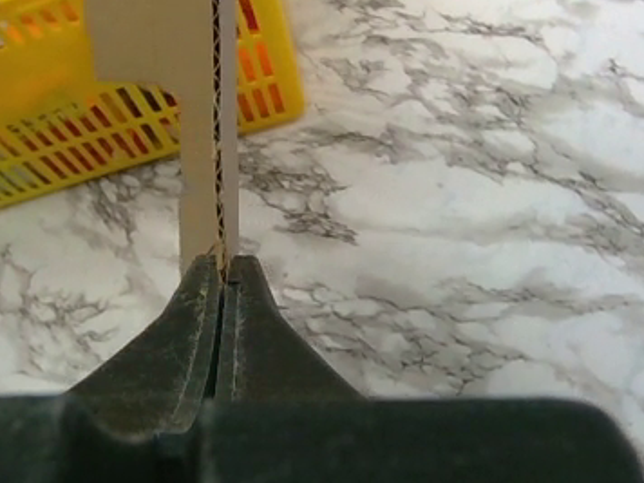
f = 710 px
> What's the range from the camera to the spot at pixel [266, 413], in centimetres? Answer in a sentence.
Seen from the camera, the spot at pixel [266, 413] lies at a depth of 3.5 cm.
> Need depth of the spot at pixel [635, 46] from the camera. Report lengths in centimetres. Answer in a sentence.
By my estimate, the spot at pixel [635, 46] is 59.9 cm from the camera.
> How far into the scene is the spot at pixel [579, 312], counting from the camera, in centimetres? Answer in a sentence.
The camera is separated from the spot at pixel [579, 312] by 48.9 cm.
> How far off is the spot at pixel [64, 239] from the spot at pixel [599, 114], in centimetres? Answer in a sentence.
The spot at pixel [599, 114] and the spot at pixel [64, 239] sit about 47.3 cm from each other.
